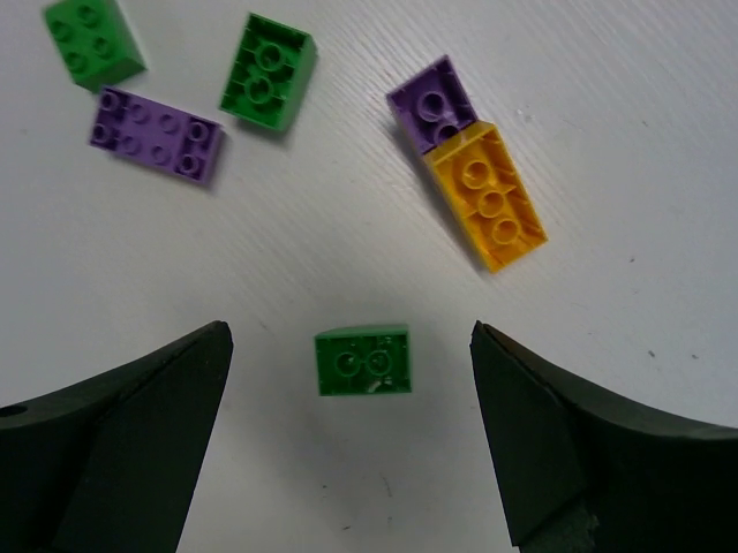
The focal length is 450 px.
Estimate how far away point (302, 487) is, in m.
0.262
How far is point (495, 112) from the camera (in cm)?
23.0
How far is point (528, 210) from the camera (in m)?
0.210
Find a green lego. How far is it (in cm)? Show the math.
Location: (362, 360)
Opposite edges: (317, 362), (408, 358)
Apparent size = √((408 − 317)² + (362 − 358)²) = 91 px
Actual size ≈ 4.6 cm
Distance = focal length × actual size ÷ apparent size = 450 × 4.6 ÷ 91 = 22.7 cm
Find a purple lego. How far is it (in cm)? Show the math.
Location: (144, 131)
Opposite edges: (97, 115), (216, 156)
Apparent size = √((216 − 97)² + (156 − 115)²) = 126 px
Actual size ≈ 6.5 cm
Distance = focal length × actual size ÷ apparent size = 450 × 6.5 ÷ 126 = 23.2 cm
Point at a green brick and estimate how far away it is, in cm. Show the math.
Location: (275, 57)
Opposite edges: (254, 122), (286, 27)
Apparent size = √((286 − 254)² + (122 − 27)²) = 100 px
Actual size ≈ 4.7 cm
Distance = focal length × actual size ÷ apparent size = 450 × 4.7 ÷ 100 = 21.1 cm
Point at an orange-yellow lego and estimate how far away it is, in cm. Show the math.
Location: (473, 167)
Opposite edges: (455, 135), (522, 255)
Apparent size = √((522 − 455)² + (255 − 135)²) = 137 px
Actual size ≈ 6.6 cm
Distance = focal length × actual size ÷ apparent size = 450 × 6.6 ÷ 137 = 21.7 cm
